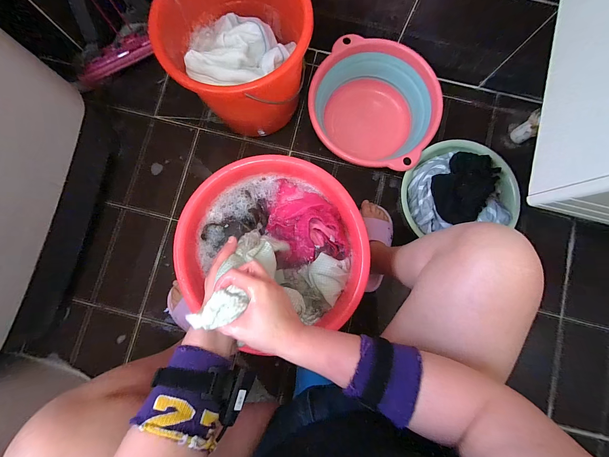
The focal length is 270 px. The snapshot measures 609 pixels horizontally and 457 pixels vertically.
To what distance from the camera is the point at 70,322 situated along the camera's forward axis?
0.786 metres

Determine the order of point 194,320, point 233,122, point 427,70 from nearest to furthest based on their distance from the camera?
point 194,320 < point 427,70 < point 233,122

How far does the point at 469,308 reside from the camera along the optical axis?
0.340 m

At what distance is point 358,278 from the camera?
50.2 centimetres

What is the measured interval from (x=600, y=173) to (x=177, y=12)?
857 mm

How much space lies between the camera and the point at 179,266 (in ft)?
1.629

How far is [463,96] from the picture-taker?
93.5 centimetres

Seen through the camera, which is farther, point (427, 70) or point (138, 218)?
point (138, 218)

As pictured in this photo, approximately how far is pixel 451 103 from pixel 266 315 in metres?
0.981

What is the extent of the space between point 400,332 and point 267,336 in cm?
23.4

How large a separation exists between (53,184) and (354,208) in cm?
68.6

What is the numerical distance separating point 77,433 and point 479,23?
3.876 feet

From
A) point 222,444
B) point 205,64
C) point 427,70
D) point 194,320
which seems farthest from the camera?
point 427,70

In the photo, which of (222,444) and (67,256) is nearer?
(222,444)

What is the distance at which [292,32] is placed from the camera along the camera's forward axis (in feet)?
2.229

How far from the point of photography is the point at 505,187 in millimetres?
724

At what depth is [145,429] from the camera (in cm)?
27.9

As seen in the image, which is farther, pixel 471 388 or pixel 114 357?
pixel 114 357

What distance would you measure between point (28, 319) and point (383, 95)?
1185mm

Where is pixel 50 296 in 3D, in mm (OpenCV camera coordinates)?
(-708, 190, 748)

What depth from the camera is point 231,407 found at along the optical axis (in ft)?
1.160

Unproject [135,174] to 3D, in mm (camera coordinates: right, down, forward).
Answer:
(-538, -173, 851)

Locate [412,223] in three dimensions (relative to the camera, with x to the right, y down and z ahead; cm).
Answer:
(28.4, -1.2, 70.6)
